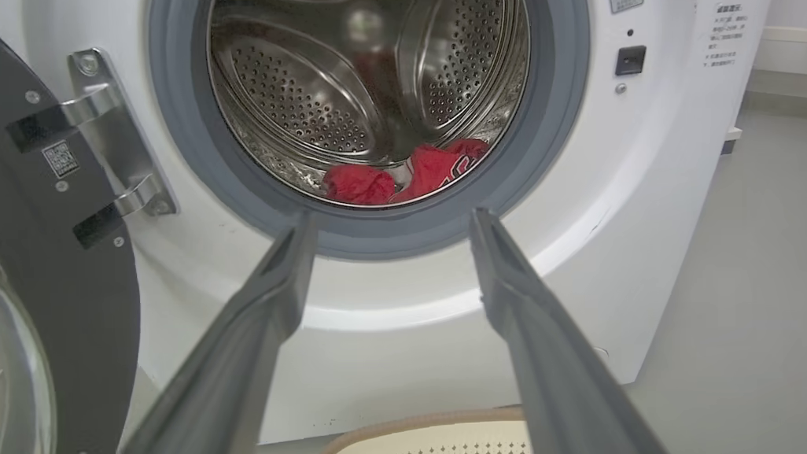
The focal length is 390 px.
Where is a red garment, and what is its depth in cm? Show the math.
Location: (360, 186)
Edges: (323, 182), (394, 187)
Size in the image = sqrt((394 - 323)^2 + (187 - 182)^2) = 71 px
Physical size: about 10.3 cm
Distance from the camera = focal length * physical size / size in the image = 390 * 10.3 / 71 = 56.6 cm
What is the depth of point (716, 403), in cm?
52.6
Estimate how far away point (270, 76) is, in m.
0.679
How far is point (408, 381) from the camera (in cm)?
48.6
